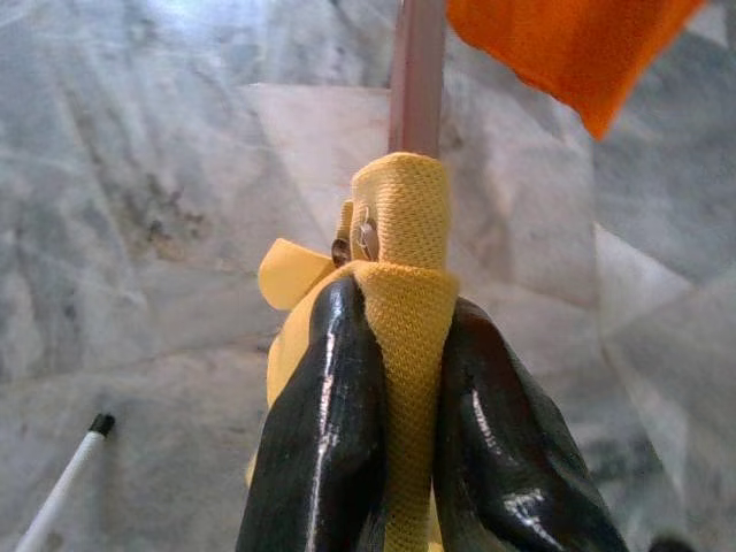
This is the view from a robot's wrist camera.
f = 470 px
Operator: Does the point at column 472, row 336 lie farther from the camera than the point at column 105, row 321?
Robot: No
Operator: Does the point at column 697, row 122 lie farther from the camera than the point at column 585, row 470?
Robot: Yes
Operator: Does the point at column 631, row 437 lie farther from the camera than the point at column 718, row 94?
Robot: No
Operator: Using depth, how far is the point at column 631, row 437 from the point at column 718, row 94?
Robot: The distance separating the point at column 631, row 437 and the point at column 718, row 94 is roughly 0.650 meters.
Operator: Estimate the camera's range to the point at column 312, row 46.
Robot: In camera coordinates, the point at column 312, row 46 has a depth of 0.890 meters.
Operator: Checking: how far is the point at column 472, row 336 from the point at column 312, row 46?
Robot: In the real scene, the point at column 472, row 336 and the point at column 312, row 46 are separated by 0.945 meters, point to point.
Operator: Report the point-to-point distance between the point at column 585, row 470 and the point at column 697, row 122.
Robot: The segment joining the point at column 585, row 470 and the point at column 697, row 122 has a length of 0.999 meters.
